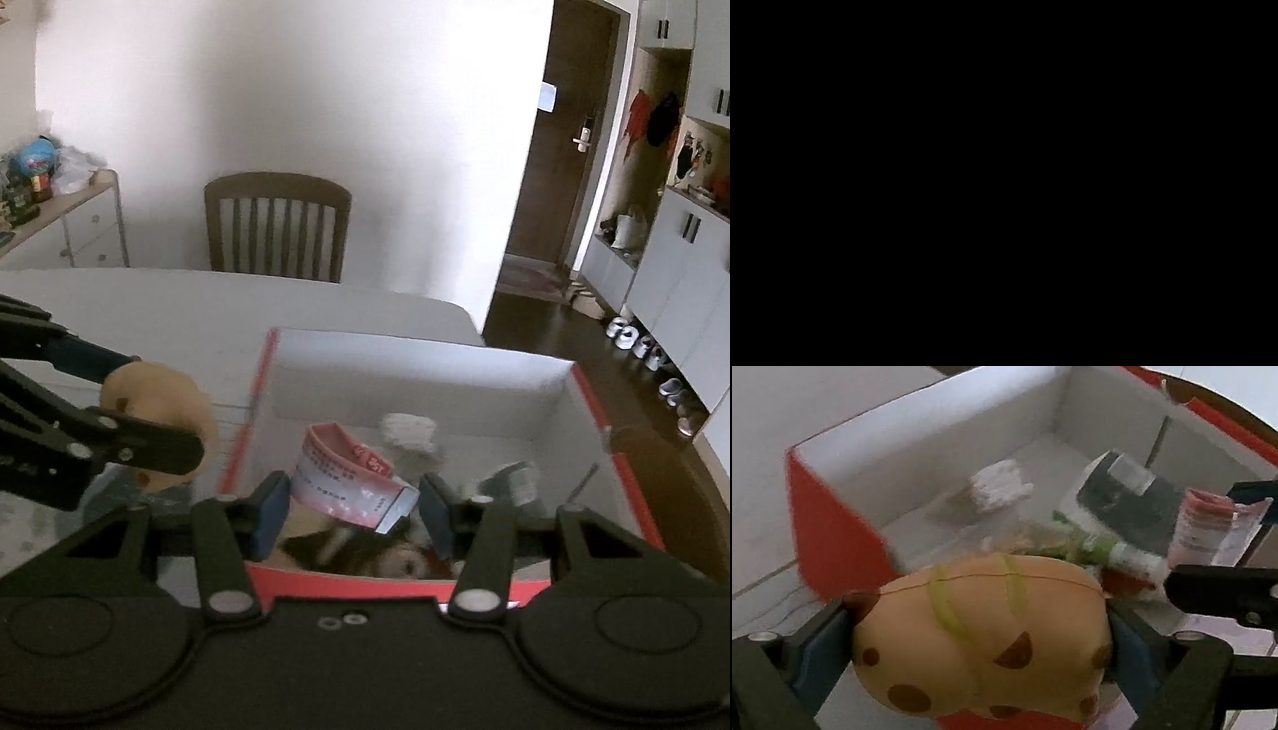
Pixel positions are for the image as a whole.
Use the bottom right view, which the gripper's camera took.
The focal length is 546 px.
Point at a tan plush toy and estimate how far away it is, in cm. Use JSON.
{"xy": [986, 652], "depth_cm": 12.8}
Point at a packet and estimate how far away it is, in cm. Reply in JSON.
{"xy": [1207, 525], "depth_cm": 18.1}
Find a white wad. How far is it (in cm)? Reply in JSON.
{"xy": [1000, 485], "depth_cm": 35.6}
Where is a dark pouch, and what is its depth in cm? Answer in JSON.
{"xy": [1127, 496], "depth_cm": 38.6}
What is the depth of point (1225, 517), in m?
0.180
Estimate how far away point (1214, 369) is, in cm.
183.0
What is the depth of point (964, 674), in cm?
12.8
